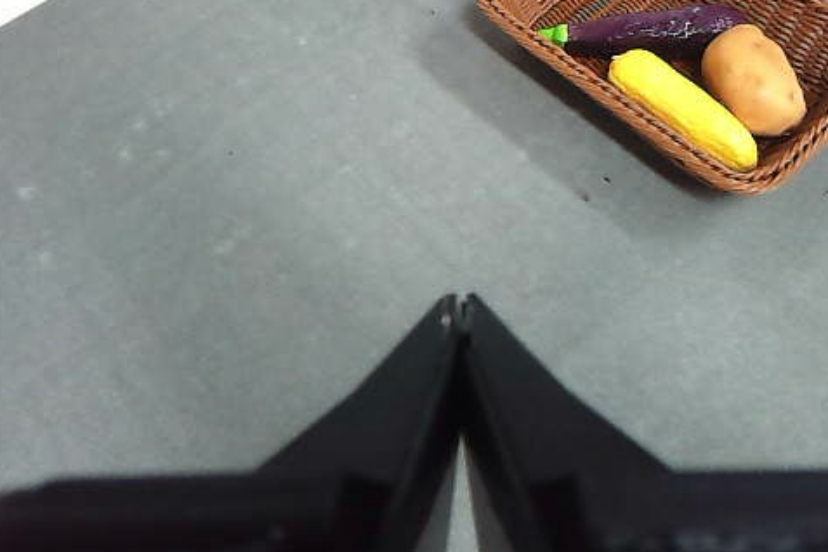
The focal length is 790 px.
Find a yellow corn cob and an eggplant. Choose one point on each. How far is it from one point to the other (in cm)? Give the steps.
Yellow corn cob: pixel (641, 73), depth: about 60.9 cm
Eggplant: pixel (676, 33), depth: about 64.7 cm
Gap in the image plane: about 5.2 cm
Depth gap = 64.7 - 60.9 = 3.8 cm
Distance = sqrt(gap in the image plane^2 + depth gap^2) = sqrt(5.2^2 + 3.8^2) = 6.4 cm
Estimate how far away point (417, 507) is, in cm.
8.9
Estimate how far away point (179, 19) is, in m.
0.759
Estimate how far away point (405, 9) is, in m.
0.747
